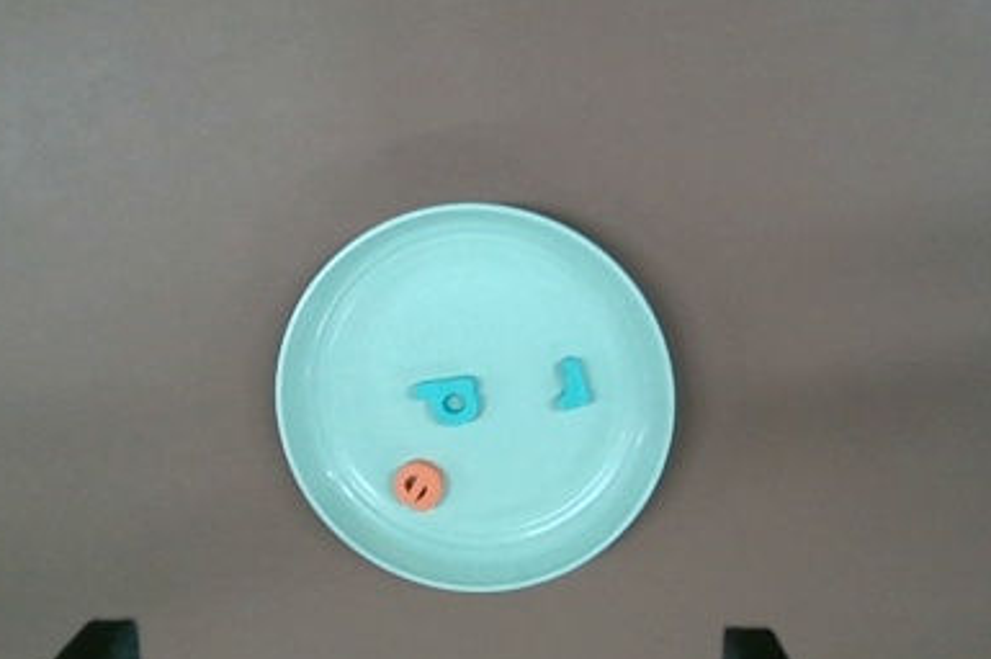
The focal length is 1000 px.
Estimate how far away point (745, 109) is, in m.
0.487
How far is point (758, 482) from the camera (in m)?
0.517
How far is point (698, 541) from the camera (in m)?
0.525
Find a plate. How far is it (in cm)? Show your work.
Position in the image: (474, 353)
Endpoints: (276, 397), (673, 397)
Size in pixels = 673 - 276 = 397 px
Real size: about 19.9 cm
Depth = focal length * real size / size in pixels = 1000 * 19.9 / 397 = 50.1 cm
